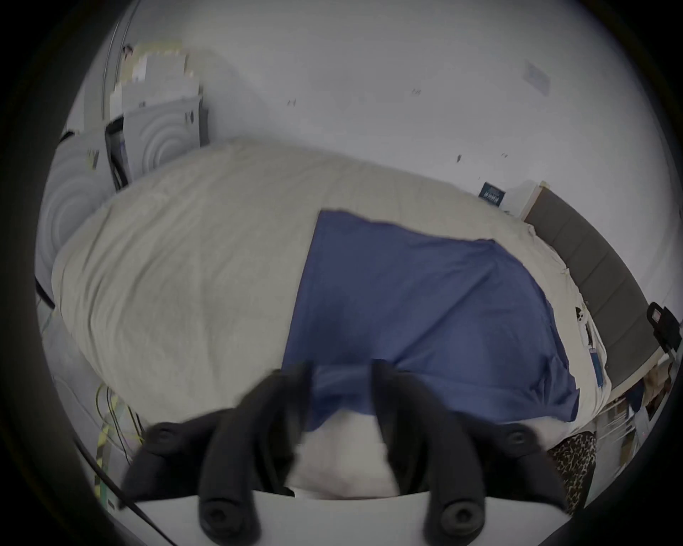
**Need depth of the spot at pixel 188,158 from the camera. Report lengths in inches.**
25.5 in

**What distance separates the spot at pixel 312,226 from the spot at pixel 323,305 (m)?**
0.190 m

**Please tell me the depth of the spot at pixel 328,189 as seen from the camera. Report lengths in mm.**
540 mm

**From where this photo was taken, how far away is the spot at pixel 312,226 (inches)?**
15.8 in

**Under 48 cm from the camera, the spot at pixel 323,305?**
Yes

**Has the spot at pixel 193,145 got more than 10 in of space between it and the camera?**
Yes

